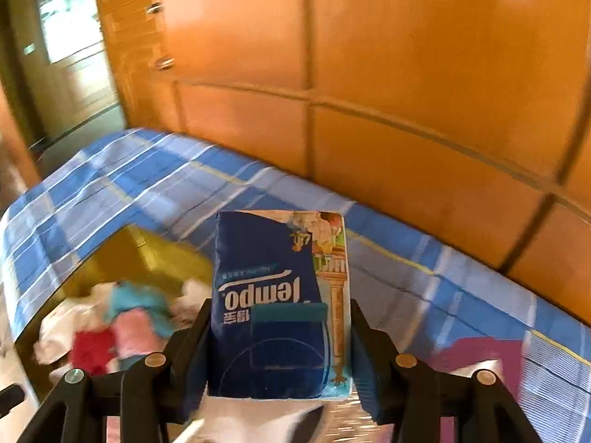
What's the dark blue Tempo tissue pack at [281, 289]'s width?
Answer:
4.8 cm
